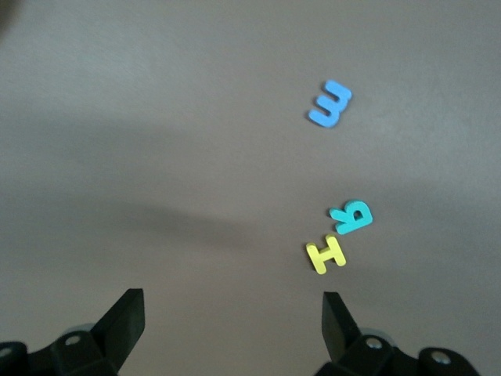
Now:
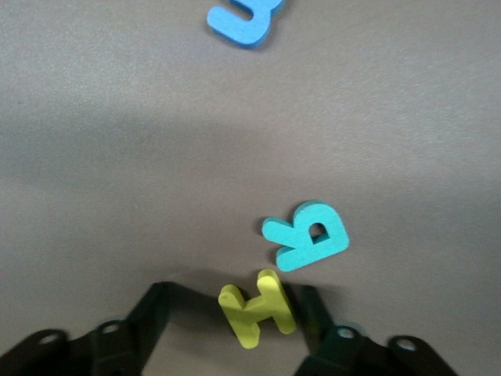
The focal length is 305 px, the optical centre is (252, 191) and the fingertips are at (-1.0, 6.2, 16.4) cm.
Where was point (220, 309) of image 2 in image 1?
[306, 254]
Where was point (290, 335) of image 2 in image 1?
[343, 267]
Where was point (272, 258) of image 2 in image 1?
[334, 228]
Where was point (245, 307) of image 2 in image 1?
[319, 253]
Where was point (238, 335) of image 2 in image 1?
[315, 267]
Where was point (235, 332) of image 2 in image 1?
[314, 265]
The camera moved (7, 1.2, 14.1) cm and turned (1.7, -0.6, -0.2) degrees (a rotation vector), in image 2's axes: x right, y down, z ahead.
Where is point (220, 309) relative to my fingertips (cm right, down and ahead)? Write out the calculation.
In image 1: (306, 254)
Lens distortion: small
Corrected for the turn = (306, 254) rotated by (-1.7, 0.6, 0.2) degrees = (309, 264)
Disparity in x = 309 - 220 = 89 px
Pixels from centre = 309 - 252 = 57 px
Depth = (focal length * move right - pixels from centre * move ahead) / disparity = (305 * 7 - 57 * 14.1) / 89 = (2135 - 803.7) / 89 = 1331.3 / 89 = 15.0 cm
Right of the camera = (x - centre x) * depth / focal length = (220 - 252) * 15.0 / 305 = -1.6 cm
Down from the camera = (y - centre y) * depth / focal length = (309 - 191) * 15.0 / 305 = 5.8 cm
Offset = (right, down, depth) - fingertips = (-1.6, 5.8, 15.0) - (-1.0, 6.2, 16.4) = (-0.6, -0.4, -1.4) cm
Would the fingertips close on that exact spot? yes
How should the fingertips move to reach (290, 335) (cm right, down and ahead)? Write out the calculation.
In image 1: (343, 267)
Lens distortion: small
Corrected for the turn = (343, 267) rotated by (-1.7, 0.6, 0.2) degrees = (347, 277)
Disparity in y = 277 - 335 = -58 px
Pixels from centre = 277 - 191 = 86 px
Depth = (focal length * move down - pixels from centre * move ahead) / disparity = (305 * 1.2 - 86 * 14.1) / (-58) = (366 - 1212.6) / (-58) = -846.6 / (-58) = 14.6 cm
Right of the camera = (x - centre x) * depth / focal length = (290 - 252) * 14.6 / 305 = 1.8 cm
Down from the camera = (y - centre y) * depth / focal length = (335 - 191) * 14.6 / 305 = 6.9 cm
Offset = (right, down, depth) - fingertips = (1.8, 6.9, 14.6) - (-1.0, 6.2, 16.4) = (2.8, 0.7, -1.8) cm
Would the fingertips close on that exact spot? maybe
